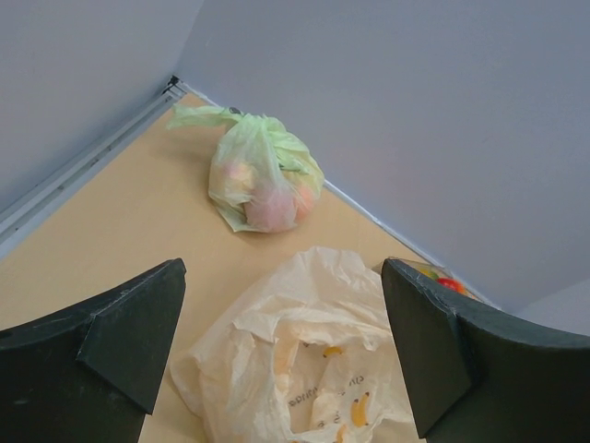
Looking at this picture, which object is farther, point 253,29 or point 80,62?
point 253,29

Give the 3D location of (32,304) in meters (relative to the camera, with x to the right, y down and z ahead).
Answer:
(-0.295, 0.086, 0.398)

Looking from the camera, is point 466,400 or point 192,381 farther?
point 192,381

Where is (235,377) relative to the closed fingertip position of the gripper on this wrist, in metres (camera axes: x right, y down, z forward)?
(-0.048, 0.115, 0.164)

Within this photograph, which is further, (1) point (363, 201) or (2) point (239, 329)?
(1) point (363, 201)

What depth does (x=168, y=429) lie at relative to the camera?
15.94 inches

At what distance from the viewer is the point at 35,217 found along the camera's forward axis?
46.0cm

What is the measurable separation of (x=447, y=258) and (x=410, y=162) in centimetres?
33.9

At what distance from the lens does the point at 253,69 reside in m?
0.795

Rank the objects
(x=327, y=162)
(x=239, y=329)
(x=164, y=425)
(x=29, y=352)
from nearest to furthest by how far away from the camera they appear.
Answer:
(x=29, y=352)
(x=239, y=329)
(x=164, y=425)
(x=327, y=162)

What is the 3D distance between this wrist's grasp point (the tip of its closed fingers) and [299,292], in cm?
33.2

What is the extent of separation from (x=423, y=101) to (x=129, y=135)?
0.595 m

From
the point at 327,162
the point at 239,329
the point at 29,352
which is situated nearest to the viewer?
the point at 29,352

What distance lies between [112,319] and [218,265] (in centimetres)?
49.2

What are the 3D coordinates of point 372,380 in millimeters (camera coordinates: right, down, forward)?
(109, 223, 521)

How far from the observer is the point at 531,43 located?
26.20 inches

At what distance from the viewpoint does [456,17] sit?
661mm

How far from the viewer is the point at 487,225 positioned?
941 millimetres

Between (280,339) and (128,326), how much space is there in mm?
323

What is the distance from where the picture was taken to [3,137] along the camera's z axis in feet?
1.248

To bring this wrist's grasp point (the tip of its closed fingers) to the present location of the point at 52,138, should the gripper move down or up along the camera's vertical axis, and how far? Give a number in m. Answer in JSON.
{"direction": "up", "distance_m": 0.134}

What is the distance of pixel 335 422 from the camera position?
0.444 meters

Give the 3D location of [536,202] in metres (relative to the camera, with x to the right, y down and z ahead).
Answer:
(0.582, -0.059, 0.871)

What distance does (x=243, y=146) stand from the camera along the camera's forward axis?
622mm

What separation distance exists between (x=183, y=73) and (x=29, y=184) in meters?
0.471

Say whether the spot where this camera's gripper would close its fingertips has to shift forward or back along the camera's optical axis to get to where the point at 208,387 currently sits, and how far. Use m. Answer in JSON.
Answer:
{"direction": "forward", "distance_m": 0.262}

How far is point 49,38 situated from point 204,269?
0.340m
